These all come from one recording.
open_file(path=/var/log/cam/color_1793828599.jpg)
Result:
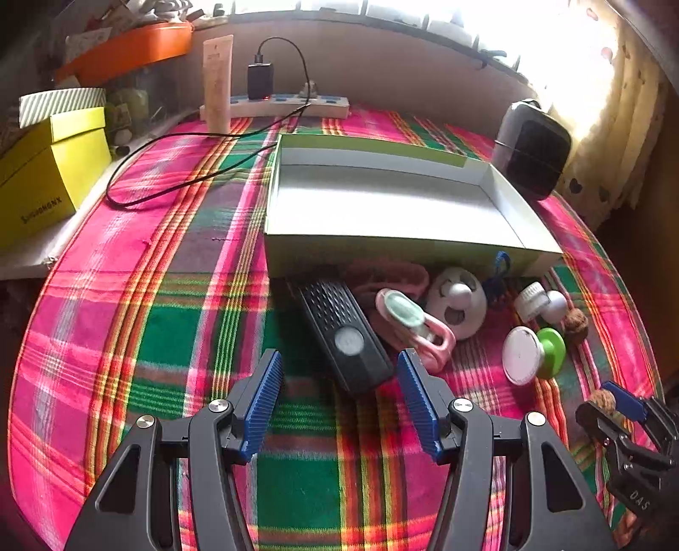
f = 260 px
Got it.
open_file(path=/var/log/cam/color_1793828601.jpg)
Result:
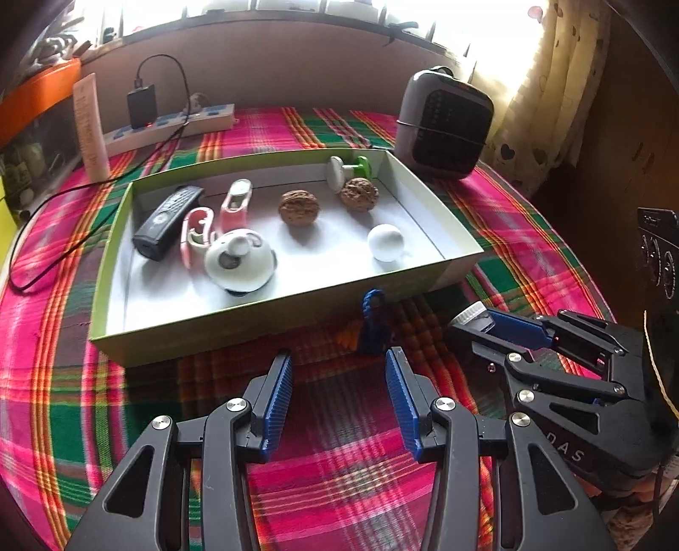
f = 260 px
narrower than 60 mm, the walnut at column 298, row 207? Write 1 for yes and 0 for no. 1
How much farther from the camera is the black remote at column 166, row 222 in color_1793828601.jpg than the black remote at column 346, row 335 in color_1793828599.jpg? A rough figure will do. 28 mm
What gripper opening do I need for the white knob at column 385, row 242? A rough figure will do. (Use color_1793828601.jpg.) 24 mm
